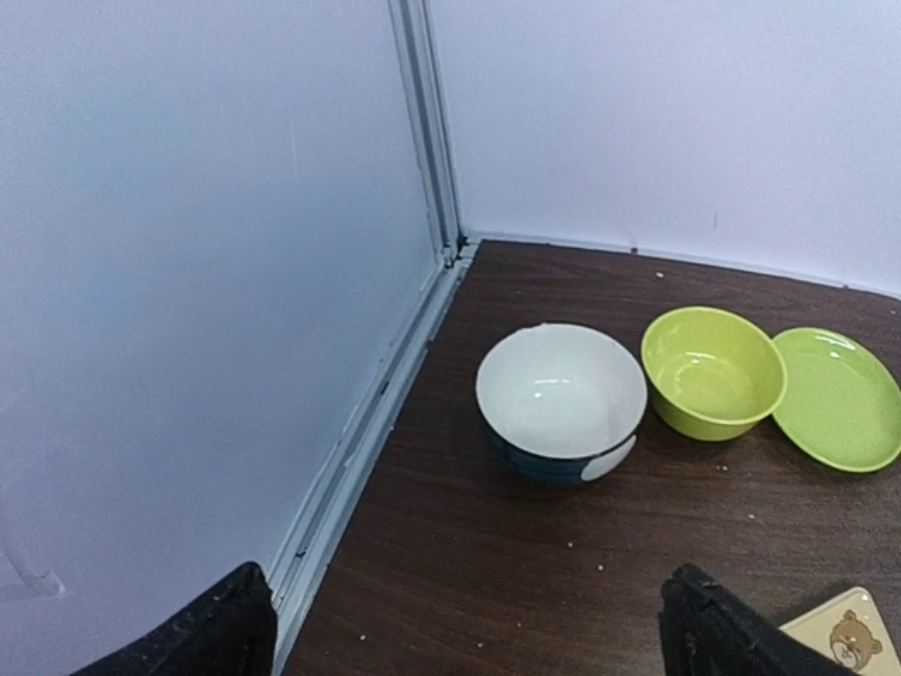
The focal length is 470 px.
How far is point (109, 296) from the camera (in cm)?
18.3
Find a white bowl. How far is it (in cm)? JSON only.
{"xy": [561, 403], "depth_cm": 34.0}
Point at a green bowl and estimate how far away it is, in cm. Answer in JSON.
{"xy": [714, 371], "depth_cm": 34.7}
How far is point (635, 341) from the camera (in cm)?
40.0
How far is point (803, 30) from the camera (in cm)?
28.9
